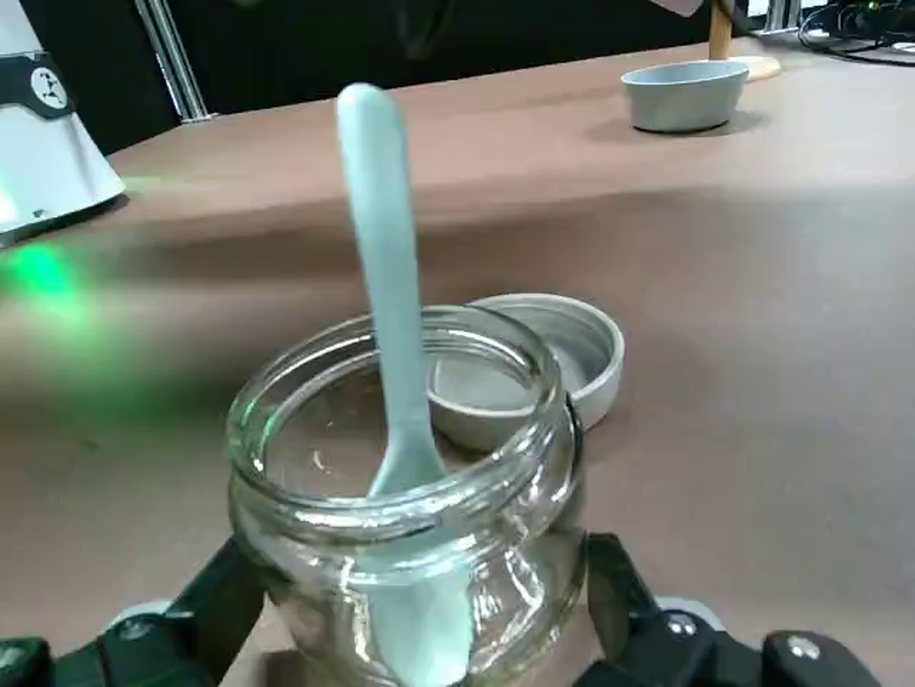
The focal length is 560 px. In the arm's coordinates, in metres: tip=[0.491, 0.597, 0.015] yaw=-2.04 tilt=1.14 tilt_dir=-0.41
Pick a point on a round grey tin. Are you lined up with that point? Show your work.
Round grey tin: at (602, 374)
Going straight down, the gripper lands at: (429, 540)
Error right in the picture ≈ 0.061 m
Error up in the picture ≈ 0.057 m
Picture right, in the arm's axes = (cos(yaw), sin(yaw)) = (cos(-2.04), sin(-2.04)) = (-0.452, -0.892)
Picture up, in the arm's axes = (-sin(yaw), cos(yaw)) = (0.892, -0.452)
Move = error right × picture right + error up × picture up = 0.061 × (-0.452, -0.892) + 0.057 × (0.892, -0.452) = (0.023, -0.080) m
New position = tip + move = (0.491, 0.597) + (0.023, -0.080) = (0.514, 0.517) m
Distance to move = √(0.023² + (-0.080)²) = 0.083 m
Lined up (within 0.02 m)? 0.083 ≥ 0.02, so no
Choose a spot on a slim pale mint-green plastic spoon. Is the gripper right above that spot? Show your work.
Slim pale mint-green plastic spoon: at (382, 238)
Going straight down, the gripper lands at: (429, 540)
Error right in the picture ≈ 0.006 m, after correcting for the viewing angle (in raw pixels, the point is left of the landing spot)
Error up in the picture ≈ -0.003 m
Picture right, in the arm's axes = (cos(yaw), sin(yaw)) = (cos(-2.04), sin(-2.04)) = (-0.452, -0.892)
Picture up, in the arm's axes = (-sin(yaw), cos(yaw)) = (0.892, -0.452)
Move = error right × picture right + error up × picture up = 0.006 × (-0.452, -0.892) + (-0.003) × (0.892, -0.452) = (-0.005, -0.004) m
New position = tip + move = (0.491, 0.597) + (-0.005, -0.004) = (0.486, 0.593) m
Distance to move = √((-0.005)² + (-0.004)²) = 0.006 m
Lined up (within 0.02 m)? 0.006 < 0.02, so yes
